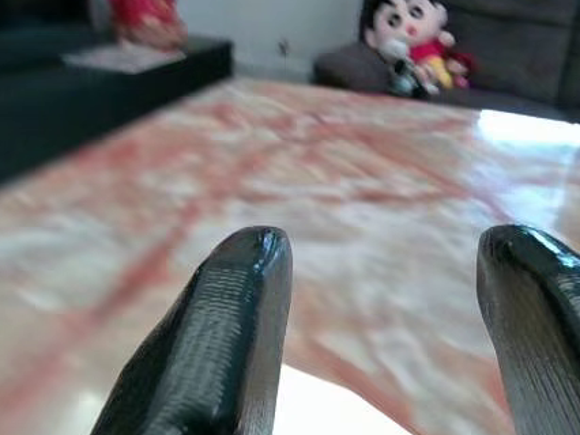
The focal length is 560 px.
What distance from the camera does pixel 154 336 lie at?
6.9 centimetres

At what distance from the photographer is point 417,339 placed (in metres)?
0.274

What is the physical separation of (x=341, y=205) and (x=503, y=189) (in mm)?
150

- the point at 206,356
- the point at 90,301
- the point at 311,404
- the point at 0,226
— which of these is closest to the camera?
the point at 206,356

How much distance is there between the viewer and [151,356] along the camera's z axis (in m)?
0.065

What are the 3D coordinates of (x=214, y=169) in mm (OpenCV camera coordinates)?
(-61, -40, 461)

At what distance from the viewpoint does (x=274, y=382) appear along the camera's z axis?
0.083 m

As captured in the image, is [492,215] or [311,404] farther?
[492,215]

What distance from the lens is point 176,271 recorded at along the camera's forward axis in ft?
1.057

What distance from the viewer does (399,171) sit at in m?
0.476

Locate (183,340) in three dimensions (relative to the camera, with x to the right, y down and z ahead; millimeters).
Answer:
(-12, 14, 65)

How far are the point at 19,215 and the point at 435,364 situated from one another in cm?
27.9

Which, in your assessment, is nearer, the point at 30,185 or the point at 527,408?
the point at 527,408

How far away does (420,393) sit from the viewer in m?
0.240

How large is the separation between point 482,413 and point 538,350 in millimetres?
179

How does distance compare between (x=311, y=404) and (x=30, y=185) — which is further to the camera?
(x=30, y=185)

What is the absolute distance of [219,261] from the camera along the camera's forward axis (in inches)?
3.19

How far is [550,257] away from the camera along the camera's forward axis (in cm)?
7.7

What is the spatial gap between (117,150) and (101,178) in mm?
62

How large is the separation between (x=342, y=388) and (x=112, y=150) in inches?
12.94

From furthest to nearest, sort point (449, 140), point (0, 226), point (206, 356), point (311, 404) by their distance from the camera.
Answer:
point (449, 140) → point (0, 226) → point (311, 404) → point (206, 356)

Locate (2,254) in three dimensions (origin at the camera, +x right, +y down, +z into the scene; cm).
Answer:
(-16.2, 2.1, 33.0)

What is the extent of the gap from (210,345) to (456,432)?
0.190 m
